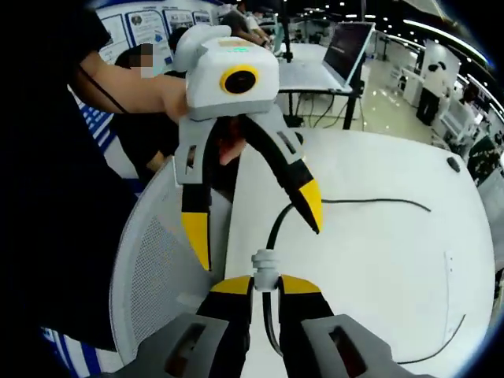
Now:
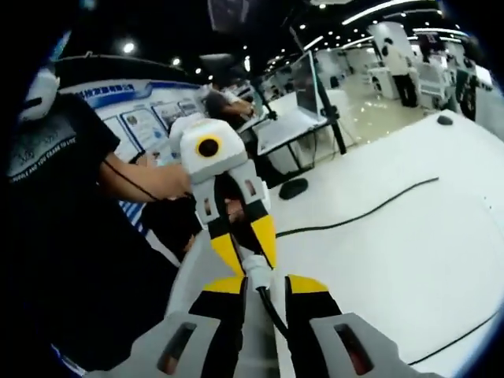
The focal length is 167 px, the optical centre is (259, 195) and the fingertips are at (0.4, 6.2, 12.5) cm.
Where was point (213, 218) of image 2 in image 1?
[192, 181]
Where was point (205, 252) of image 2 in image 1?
[170, 193]
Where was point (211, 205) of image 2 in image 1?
[196, 157]
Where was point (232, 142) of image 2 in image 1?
[272, 83]
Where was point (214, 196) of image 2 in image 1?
[205, 145]
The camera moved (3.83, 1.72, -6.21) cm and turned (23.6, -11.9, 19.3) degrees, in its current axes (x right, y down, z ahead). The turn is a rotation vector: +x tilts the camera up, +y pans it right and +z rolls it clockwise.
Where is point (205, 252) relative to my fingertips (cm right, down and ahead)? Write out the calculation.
Match in image 1: (170, 193)
Lens distortion: too large to triangulate
Depth ≈ 32.0 cm
Right of the camera ≈ -11.1 cm
Down from the camera ≈ 11.8 cm
Offset = (right, down, depth) − fingertips = (-11.1, 11.8, 32.0) − (0.4, 6.2, 12.5) = (-11.5, 5.6, 19.5) cm
Between the fingers? no
